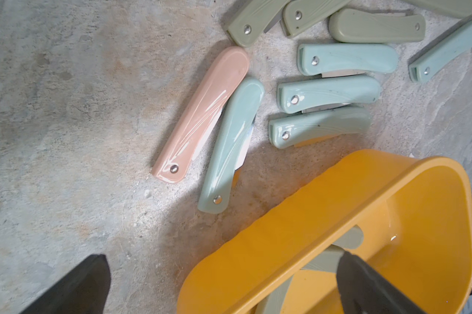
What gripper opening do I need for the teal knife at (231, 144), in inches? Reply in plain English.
The breadth of the teal knife at (231, 144) is about 0.9 in.
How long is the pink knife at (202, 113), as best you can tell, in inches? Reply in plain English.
The estimate for the length of the pink knife at (202, 113) is 3.8 in.
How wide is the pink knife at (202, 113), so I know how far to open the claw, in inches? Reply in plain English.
The pink knife at (202, 113) has a width of 0.8 in.
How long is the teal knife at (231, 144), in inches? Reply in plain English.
Physically, the teal knife at (231, 144) is about 3.7 in in length.
